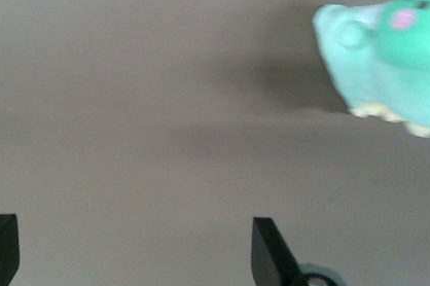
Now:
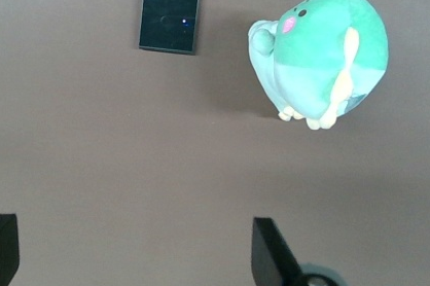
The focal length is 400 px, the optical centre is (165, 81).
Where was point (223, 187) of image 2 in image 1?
[285, 190]
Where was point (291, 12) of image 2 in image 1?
[401, 2]
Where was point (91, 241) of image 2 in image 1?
[139, 256]
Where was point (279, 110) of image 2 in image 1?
[352, 105]
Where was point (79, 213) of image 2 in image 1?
[125, 229]
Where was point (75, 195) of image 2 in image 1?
[119, 210]
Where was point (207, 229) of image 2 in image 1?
hidden
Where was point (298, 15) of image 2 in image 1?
[417, 8]
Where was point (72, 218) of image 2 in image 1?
[117, 235]
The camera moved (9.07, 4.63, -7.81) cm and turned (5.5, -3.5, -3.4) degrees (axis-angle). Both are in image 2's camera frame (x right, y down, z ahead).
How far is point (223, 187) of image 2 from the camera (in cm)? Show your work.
Match in image 1: (285, 190)
Lens distortion: small
Corrected for the turn = (285, 190) rotated by (-5.5, 3.5, 3.4) degrees = (308, 243)
Parallax in x = 308 - 223 = 85 px
Pixels from centre = 308 - 165 = 143 px
Depth = (focal length * move right - pixels from centre * move ahead) / parallax = (400 * 9.07 - 143 * (-7.81)) / 85 = (3628 - (-1116.83)) / 85 = 4744.83 / 85 = 55.8 cm
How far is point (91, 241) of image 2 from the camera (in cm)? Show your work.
Match in image 1: (139, 256)
Lens distortion: small
Corrected for the turn = (139, 256) rotated by (-5.5, 3.5, 3.4) degrees = (151, 302)
Parallax in y = 302 - 241 = 61 px
Pixels from centre = 302 - 81 = 221 px
Depth = (focal length * move down - pixels from centre * move ahead) / parallax = (400 * 4.63 - 221 * (-7.81)) / 61 = (1852 - (-1726.01)) / 61 = 3578.01 / 61 = 58.7 cm
